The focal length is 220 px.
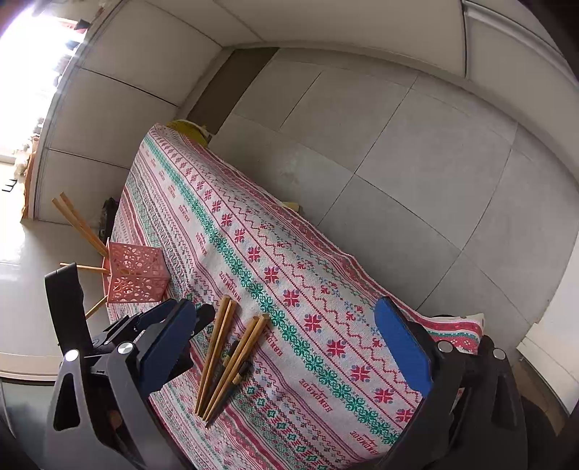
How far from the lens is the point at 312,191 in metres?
0.54

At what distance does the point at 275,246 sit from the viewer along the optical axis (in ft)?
0.66

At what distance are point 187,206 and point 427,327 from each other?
0.34m

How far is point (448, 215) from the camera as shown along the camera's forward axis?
358 millimetres

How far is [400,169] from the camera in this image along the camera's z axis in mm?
421

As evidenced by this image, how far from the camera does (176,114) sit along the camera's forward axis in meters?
0.92

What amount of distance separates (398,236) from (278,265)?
327mm

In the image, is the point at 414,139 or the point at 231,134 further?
the point at 231,134

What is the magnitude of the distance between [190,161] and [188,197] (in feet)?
0.25

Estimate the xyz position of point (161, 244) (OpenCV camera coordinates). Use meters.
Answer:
(-0.210, 0.009, 0.335)

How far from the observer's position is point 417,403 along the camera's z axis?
0.11m

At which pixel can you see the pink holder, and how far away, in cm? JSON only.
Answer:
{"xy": [136, 277], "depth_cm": 25.7}

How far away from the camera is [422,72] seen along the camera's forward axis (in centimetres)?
37.5

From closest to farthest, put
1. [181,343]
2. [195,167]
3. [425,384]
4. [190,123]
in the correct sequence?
[425,384], [181,343], [195,167], [190,123]

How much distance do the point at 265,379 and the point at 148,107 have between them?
1.17 m

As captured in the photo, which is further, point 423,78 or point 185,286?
point 423,78

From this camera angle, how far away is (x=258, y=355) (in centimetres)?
19.6

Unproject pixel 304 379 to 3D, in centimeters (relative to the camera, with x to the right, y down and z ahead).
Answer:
(1.6, 12.0, 16.4)
